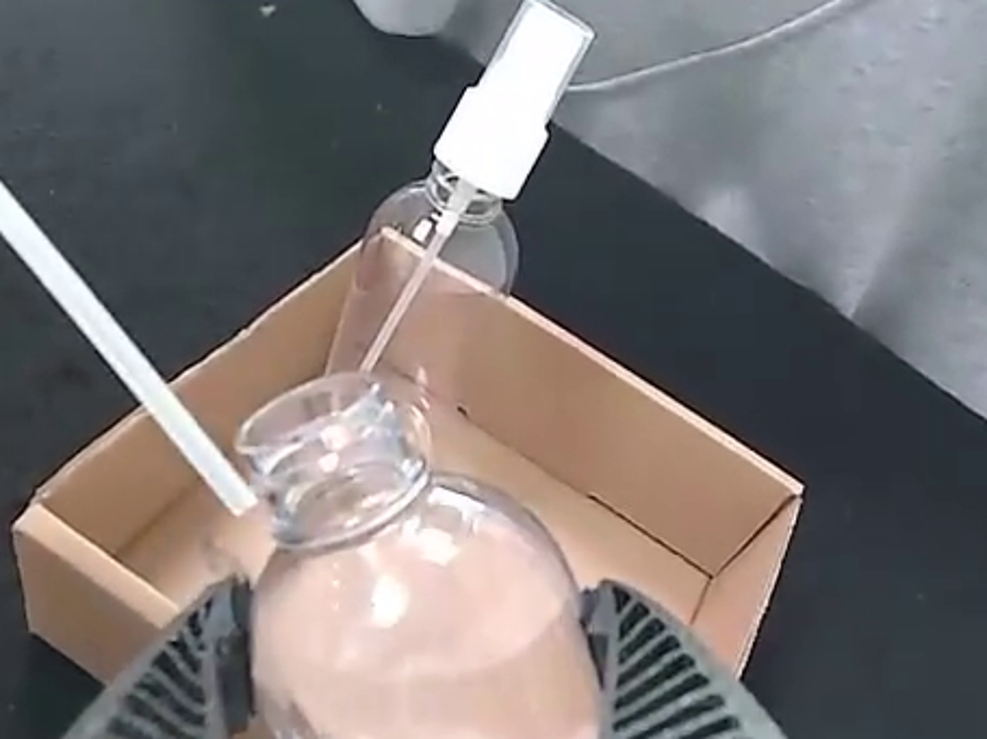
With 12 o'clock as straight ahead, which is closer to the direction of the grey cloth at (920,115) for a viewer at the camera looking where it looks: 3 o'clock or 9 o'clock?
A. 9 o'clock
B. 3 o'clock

B

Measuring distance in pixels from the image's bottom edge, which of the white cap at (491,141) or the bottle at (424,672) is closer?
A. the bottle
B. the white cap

A

